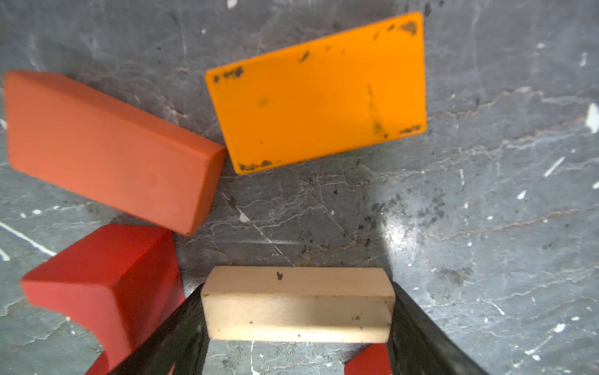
Length of the tan wood block near [263, 303]?
=> 75 millimeters
What is the depth value of the tan wood block near [263, 303]?
=> 81 millimeters
